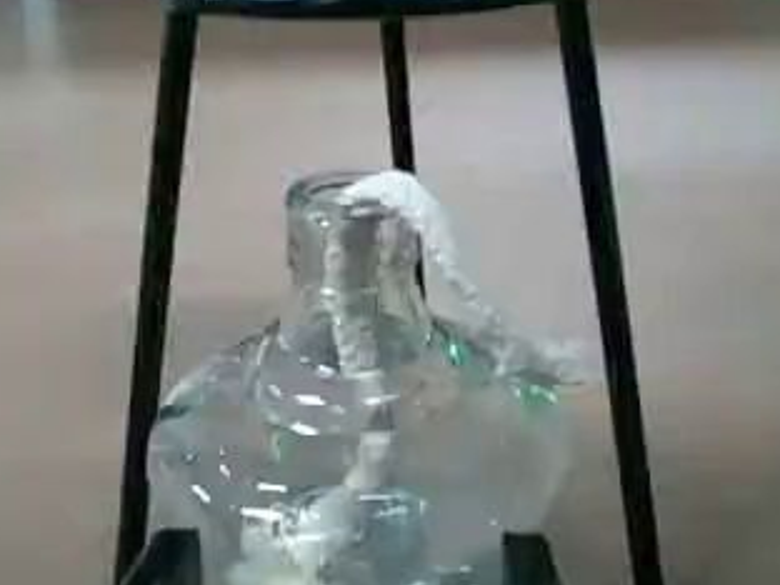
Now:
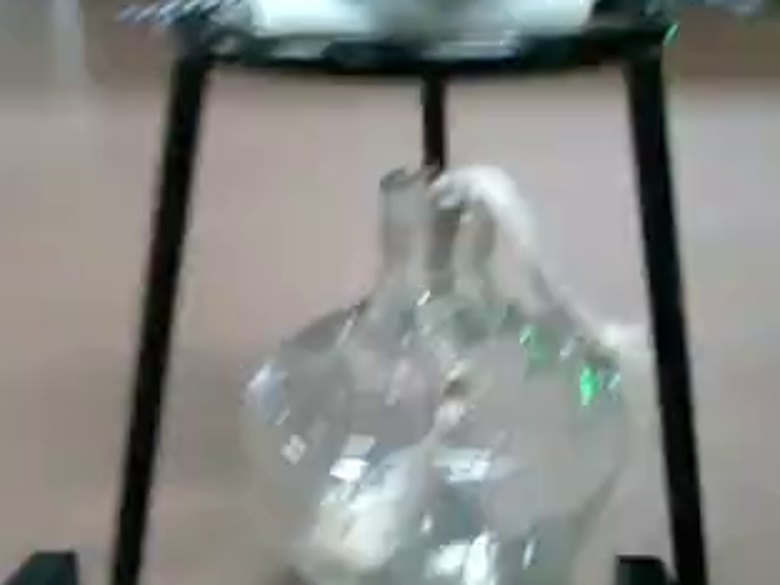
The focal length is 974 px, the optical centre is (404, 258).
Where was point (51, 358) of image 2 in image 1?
[46, 306]
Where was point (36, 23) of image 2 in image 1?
[9, 10]
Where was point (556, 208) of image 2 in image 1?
[514, 162]
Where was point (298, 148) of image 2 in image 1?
[270, 117]
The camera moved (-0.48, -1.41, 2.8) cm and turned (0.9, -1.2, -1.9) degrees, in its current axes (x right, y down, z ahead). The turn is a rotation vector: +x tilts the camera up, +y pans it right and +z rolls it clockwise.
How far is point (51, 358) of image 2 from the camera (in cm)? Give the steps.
Match in image 1: (46, 306)
Lens distortion: small
Corrected for the turn = (46, 306) rotated by (-0.9, 1.2, 1.9) degrees = (67, 309)
Disparity in y = 309 − 358 = -49 px
Pixels from centre = 309 − 258 = 51 px
Depth = (focal length × move down − pixels from centre × move ahead) / disparity = (974 × (-1.41) − 51 × 2.8) / (-49) = (-1373.34 − 142.8) / (-49) = -1516.14 / (-49) = 30.9 cm
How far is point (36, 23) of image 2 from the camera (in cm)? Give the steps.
Match in image 1: (9, 10)
Lens distortion: small
Corrected for the turn = (9, 10) rotated by (-0.9, 1.2, 1.9) degrees = (42, 16)
Disparity in y = 16 − 23 = -7 px, too small to triangulate
Estimated depth ≈ 92.6 cm
